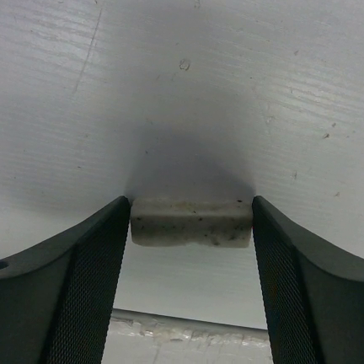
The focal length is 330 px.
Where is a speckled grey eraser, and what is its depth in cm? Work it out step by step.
Position in the image: (192, 222)
Edges: (130, 222), (251, 224)
Size in pixels = sqrt((251 - 130)^2 + (224 - 222)^2) = 121 px
Real size: about 5.2 cm
Distance = focal length * real size / size in pixels = 330 * 5.2 / 121 = 14.2 cm
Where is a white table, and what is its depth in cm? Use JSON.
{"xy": [309, 61], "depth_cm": 12.0}
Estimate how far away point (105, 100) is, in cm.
12.5
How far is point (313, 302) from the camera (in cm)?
7.0
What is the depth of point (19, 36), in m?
0.112
